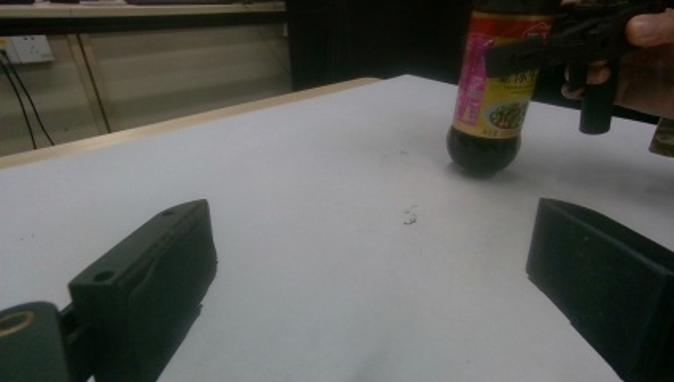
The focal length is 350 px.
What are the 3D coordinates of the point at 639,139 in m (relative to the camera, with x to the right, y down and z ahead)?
(0.389, -0.065, 0.436)

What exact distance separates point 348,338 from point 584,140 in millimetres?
417

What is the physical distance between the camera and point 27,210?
0.862ft

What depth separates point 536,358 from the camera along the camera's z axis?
6.69 inches

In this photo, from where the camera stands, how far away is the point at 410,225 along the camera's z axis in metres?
0.263

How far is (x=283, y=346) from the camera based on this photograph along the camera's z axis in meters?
0.171

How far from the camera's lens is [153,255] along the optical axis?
6.8cm

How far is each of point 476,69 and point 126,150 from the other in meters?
0.351

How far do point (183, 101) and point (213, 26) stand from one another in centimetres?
52.4

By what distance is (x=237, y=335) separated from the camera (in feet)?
0.576

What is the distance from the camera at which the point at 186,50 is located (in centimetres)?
147.6

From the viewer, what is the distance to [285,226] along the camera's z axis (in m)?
0.257

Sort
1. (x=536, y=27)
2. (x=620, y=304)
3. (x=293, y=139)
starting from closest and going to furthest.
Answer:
(x=620, y=304) → (x=536, y=27) → (x=293, y=139)

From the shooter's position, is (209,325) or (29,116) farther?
(29,116)

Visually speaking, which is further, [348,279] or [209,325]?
[348,279]

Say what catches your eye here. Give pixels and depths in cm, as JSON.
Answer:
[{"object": "bottle", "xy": [495, 88], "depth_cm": 27.7}]

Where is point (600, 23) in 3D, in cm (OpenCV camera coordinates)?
(18.7, -11.8, 24.1)

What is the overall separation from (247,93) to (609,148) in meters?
1.669
